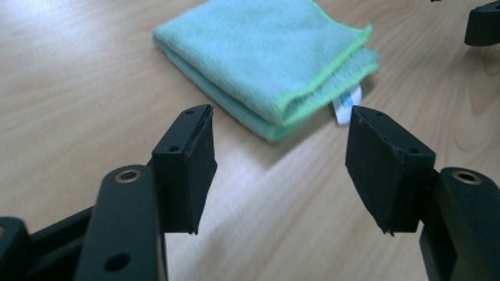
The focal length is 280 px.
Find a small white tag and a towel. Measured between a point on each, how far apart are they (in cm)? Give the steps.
Small white tag: pixel (343, 109), depth ≈ 18.7 cm
Towel: pixel (274, 59), depth ≈ 18.5 cm
Gap across the image ≈ 5.7 cm
Depth gap = 18.7 - 18.5 = 0.2 cm
Distance = √(gap across the image² + depth gap²) = √(5.7² + 0.2²) = 5.7 cm
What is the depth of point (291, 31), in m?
0.20
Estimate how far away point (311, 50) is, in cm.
20.0
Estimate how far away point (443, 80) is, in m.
0.23
